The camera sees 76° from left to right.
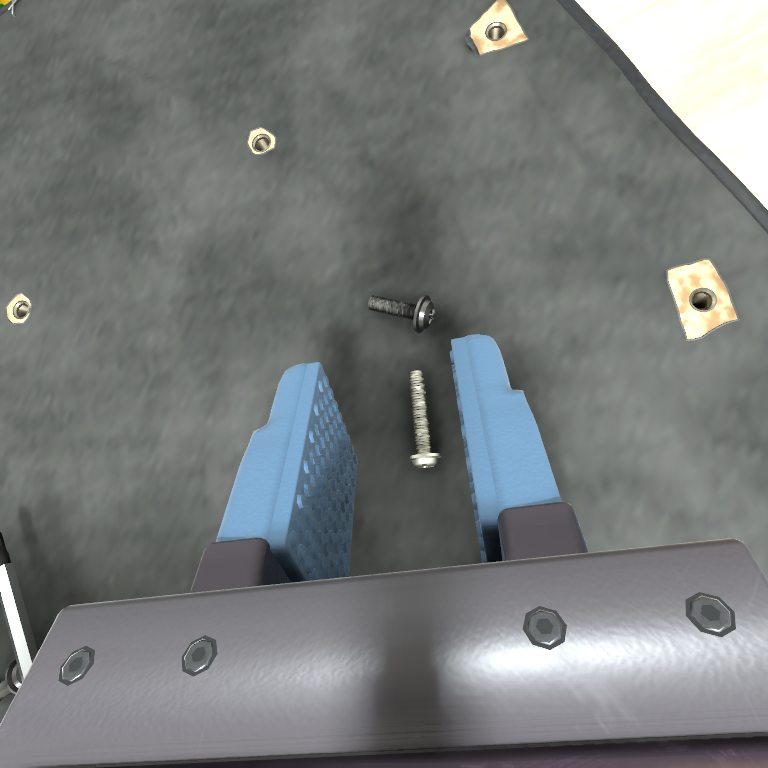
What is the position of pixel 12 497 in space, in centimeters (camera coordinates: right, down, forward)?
(-16.1, 4.9, 21.3)

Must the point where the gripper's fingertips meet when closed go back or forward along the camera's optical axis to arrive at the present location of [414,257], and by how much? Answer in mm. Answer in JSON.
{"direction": "forward", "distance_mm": 66}

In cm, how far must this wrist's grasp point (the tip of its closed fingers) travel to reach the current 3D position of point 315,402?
2.8

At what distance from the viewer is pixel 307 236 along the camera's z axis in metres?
0.206

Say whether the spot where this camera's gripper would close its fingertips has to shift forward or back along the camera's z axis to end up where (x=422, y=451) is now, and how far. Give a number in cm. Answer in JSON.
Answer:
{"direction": "forward", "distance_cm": 4.5}

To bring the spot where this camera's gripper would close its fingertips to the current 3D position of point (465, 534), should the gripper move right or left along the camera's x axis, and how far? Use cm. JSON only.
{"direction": "right", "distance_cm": 2.5}

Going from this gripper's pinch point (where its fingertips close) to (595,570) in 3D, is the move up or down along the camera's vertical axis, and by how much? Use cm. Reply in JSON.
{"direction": "down", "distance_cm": 1.7}

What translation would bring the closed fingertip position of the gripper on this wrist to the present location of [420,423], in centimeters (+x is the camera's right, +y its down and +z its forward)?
(0.9, 0.9, 4.8)

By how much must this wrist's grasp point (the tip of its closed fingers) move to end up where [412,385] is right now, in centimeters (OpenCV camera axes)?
(0.7, -0.5, 5.2)

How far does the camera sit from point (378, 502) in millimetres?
184

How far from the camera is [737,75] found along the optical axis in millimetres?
248

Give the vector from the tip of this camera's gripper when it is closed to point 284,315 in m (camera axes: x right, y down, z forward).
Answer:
(-0.045, -0.034, 0.072)

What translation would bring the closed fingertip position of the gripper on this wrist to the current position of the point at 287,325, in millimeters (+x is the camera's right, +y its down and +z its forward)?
(-44, -30, 71)

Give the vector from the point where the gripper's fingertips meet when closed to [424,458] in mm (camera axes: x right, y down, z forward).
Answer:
(10, 21, 42)

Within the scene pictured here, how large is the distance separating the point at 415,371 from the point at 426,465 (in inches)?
1.38

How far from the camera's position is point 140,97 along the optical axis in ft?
0.769

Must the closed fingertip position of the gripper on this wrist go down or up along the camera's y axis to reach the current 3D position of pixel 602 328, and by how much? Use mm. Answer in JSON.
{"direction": "up", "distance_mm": 26}

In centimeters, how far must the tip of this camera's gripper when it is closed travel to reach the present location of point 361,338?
6.9
